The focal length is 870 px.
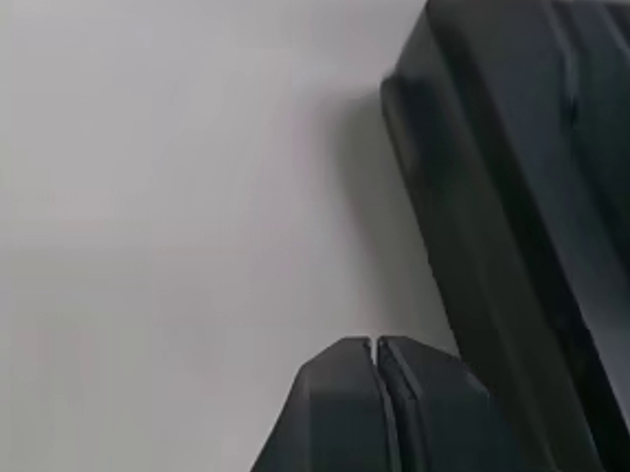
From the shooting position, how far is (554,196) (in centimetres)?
15.7

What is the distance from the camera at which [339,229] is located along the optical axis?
0.543 feet

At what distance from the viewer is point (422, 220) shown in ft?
0.562

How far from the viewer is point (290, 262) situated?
0.515 ft

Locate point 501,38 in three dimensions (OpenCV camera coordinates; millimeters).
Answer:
(38, -40, 181)

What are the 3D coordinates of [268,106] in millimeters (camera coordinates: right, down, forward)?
(-10, -26, 179)

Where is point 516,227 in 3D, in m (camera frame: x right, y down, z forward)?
(0.035, -0.001, 0.154)

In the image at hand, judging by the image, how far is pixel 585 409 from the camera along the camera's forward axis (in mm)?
132

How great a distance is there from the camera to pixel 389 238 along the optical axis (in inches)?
6.62

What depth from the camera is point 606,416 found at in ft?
0.427

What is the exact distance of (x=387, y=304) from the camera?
158 mm

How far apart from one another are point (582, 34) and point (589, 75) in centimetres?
1.3

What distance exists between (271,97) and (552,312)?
7.4 cm

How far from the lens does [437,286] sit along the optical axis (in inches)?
6.48
